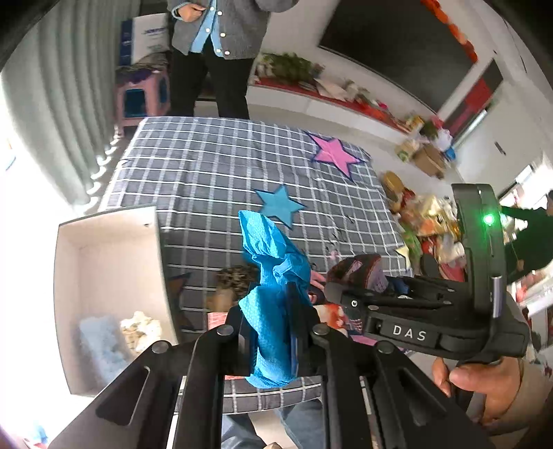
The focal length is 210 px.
* **grey checked cloth visible:** yes
* **crumpled bright blue cloth position in the image:** (273, 263)
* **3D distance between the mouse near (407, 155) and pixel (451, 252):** no mouse in view
* **deeper object, pixel (393, 179) vs pixel (244, 192):** pixel (393, 179)
* **viewer distance to the white open box near (107, 242):** 324 millimeters
